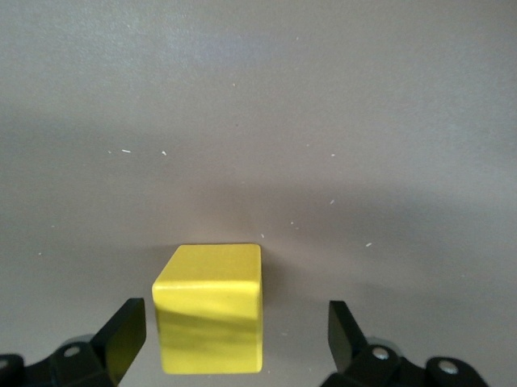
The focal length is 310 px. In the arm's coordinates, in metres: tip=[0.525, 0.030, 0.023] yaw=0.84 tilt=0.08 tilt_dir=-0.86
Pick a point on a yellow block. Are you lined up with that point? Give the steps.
Yellow block: at (207, 290)
Going straight down, the gripper lands at: (239, 308)
Gap right in the picture ~ -0.013 m
Gap up in the picture ~ 0.019 m
Picture right, in the arm's axes = (cos(yaw), sin(yaw)) = (cos(0.84), sin(0.84)) = (0.667, 0.745)
Picture up, in the arm's axes = (-sin(yaw), cos(yaw)) = (-0.745, 0.667)
Move = gap right * picture right + gap up * picture up = -0.013 * (0.667, 0.745) + 0.019 * (-0.745, 0.667) = (-0.023, 0.003) m
New position = tip + move = (0.525, 0.030) + (-0.023, 0.003) = (0.502, 0.033) m
Length of the move = sqrt((-0.023)**2 + 0.003**2) = 0.023 m
Lined up (within 0.02 m)? 0.023 >= 0.02, so no
